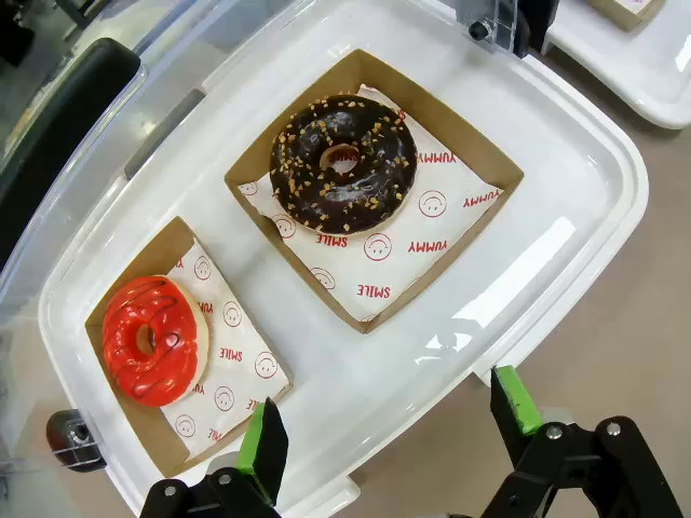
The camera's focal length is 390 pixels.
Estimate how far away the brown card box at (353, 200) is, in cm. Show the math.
Physical span ≈ 13.8 cm
Edges: (290, 264), (447, 107)
Apparent span = √((447 − 290)² + (264 − 107)²) = 222 px
Depth = focal length × physical span ÷ apparent span = 390 × 13.8 ÷ 222 = 24.2 cm
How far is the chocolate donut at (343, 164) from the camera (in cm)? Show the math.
Physical span ≈ 9.0 cm
Edges: (270, 164), (416, 164)
Apparent span = 416 − 270 = 146 px
Depth = focal length × physical span ÷ apparent span = 390 × 9.0 ÷ 146 = 24.0 cm
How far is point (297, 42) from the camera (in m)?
0.284
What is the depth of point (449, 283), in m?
0.234
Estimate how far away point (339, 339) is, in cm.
24.5
